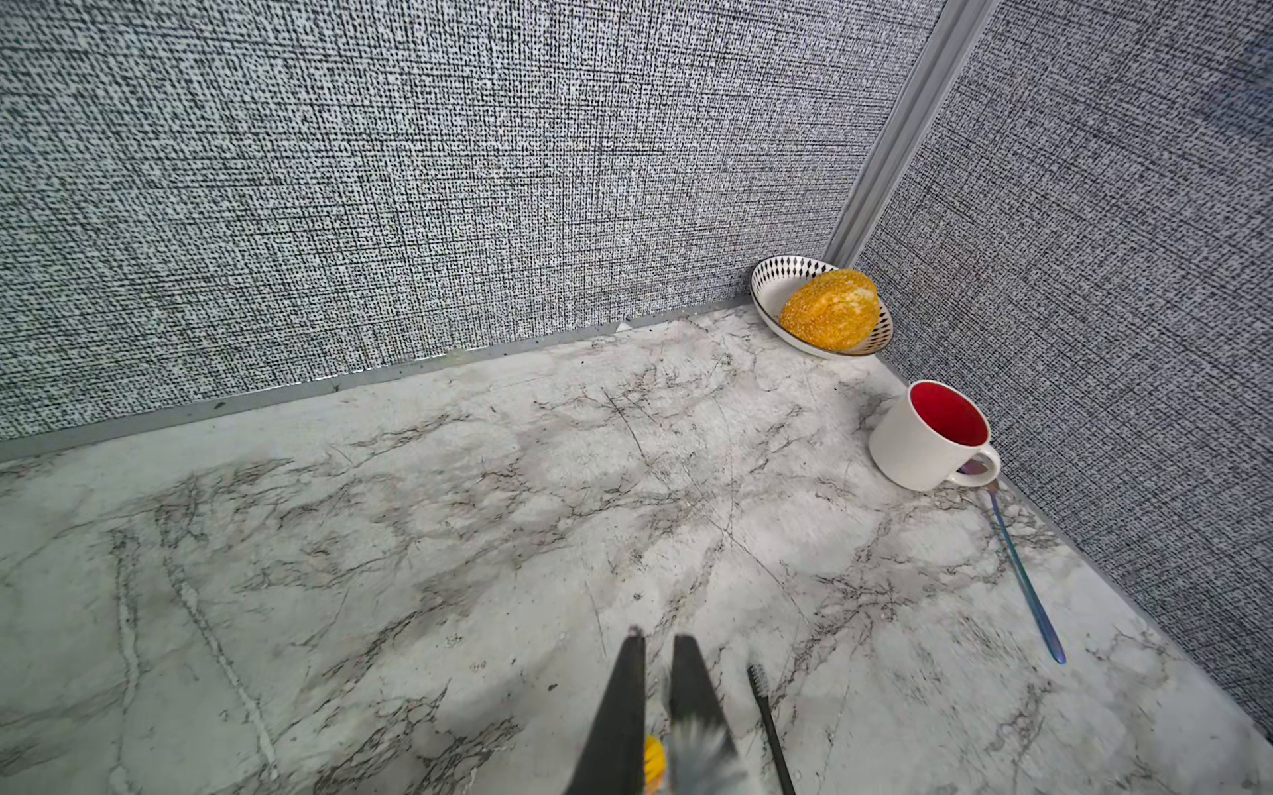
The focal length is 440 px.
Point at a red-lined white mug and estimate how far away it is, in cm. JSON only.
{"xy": [917, 448], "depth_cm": 43.5}
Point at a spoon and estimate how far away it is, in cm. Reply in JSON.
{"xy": [974, 468], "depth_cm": 45.7}
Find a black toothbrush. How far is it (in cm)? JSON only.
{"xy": [758, 677], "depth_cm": 32.1}
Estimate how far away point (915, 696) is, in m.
0.342
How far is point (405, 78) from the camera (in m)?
0.333
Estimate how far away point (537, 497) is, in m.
0.384
